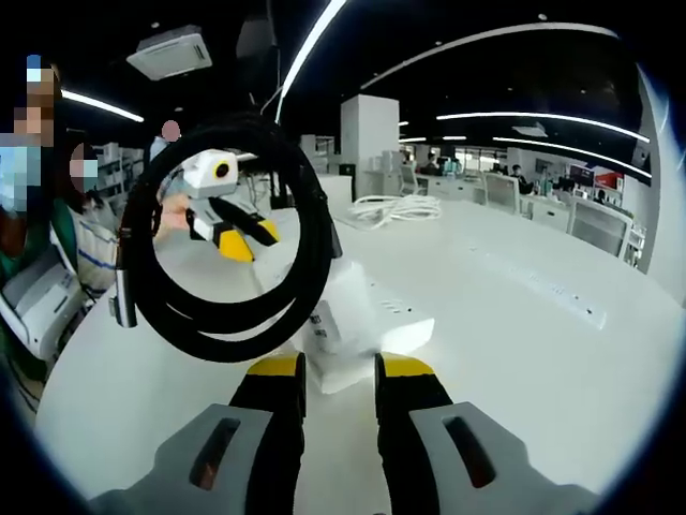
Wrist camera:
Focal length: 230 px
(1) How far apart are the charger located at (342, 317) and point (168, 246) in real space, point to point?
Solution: 0.442 m
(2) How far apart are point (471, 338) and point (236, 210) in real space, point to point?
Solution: 0.319 m
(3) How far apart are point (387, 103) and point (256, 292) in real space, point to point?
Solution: 5.222 m
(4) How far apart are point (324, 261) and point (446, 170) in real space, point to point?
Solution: 4.391 m
